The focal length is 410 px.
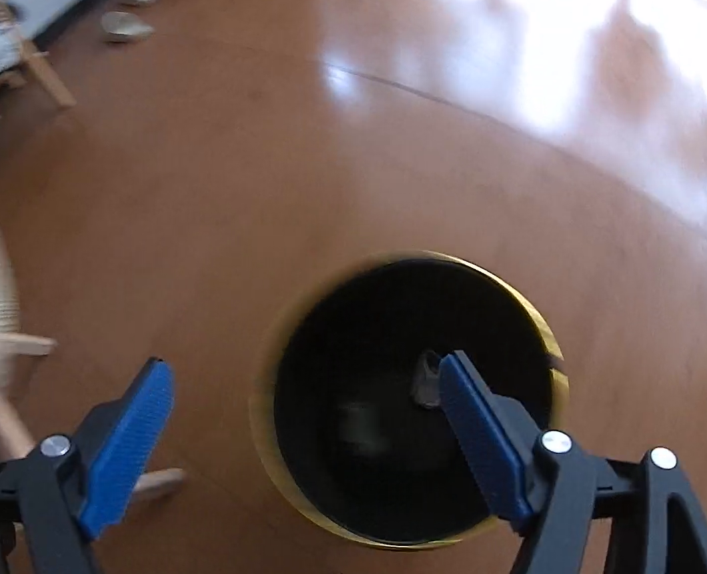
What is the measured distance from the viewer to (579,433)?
19.06 inches

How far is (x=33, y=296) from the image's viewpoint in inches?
26.54

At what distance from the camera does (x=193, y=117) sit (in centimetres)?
81.9

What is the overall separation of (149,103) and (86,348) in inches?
25.29

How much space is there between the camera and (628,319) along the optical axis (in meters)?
0.537

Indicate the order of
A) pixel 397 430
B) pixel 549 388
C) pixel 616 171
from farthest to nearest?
pixel 616 171, pixel 397 430, pixel 549 388

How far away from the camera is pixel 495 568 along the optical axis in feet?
1.399

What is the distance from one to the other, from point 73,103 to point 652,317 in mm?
1538

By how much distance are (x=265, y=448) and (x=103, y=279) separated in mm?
572

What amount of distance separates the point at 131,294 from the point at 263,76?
578 mm

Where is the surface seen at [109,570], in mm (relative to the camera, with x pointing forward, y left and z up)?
(451, 370, -473)

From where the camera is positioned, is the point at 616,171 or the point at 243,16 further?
the point at 243,16

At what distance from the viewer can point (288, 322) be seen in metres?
0.329

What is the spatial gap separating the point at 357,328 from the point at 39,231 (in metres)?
0.819

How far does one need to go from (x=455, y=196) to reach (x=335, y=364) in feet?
1.194

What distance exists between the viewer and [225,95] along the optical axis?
835 millimetres

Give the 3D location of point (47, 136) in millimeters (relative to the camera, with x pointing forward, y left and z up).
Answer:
(900, 899, 437)

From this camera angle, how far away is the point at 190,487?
509 mm

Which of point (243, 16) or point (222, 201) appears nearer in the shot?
point (222, 201)

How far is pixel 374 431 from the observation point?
0.452 meters

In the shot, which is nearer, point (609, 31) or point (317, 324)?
point (317, 324)

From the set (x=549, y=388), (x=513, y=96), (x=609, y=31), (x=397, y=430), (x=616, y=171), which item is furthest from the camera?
(x=609, y=31)

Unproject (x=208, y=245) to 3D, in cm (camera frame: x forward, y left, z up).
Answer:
(66.9, 24.8, 7.1)
